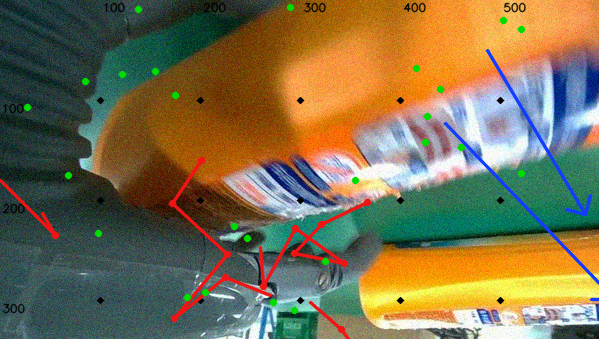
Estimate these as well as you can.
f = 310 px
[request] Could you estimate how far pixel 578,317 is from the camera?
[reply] 22.9 cm.
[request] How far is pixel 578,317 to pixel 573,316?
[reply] 0.3 cm.
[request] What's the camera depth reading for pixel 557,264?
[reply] 22.4 cm.
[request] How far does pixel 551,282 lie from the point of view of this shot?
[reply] 22.4 cm.
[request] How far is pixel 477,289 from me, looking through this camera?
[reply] 24.3 cm.
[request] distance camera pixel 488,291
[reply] 24.0 cm.
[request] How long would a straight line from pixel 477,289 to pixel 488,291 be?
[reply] 0.7 cm.
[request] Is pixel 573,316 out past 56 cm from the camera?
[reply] No.
